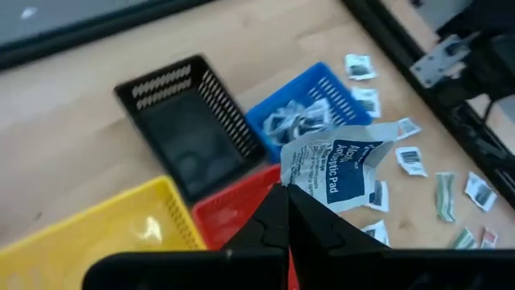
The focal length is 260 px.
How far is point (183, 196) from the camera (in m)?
0.296
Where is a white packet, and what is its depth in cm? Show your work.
Location: (408, 154)
Edge pixels: (406, 147), (414, 175)
Span in pixels = sqrt((414 - 406)^2 + (175 - 147)^2) = 29 px
Physical span: about 4.8 cm
Depth = focal length * physical span / span in pixels = 260 * 4.8 / 29 = 43.0 cm
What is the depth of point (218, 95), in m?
0.326
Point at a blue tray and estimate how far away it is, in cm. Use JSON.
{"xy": [317, 84], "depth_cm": 39.0}
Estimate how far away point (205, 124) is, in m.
0.348
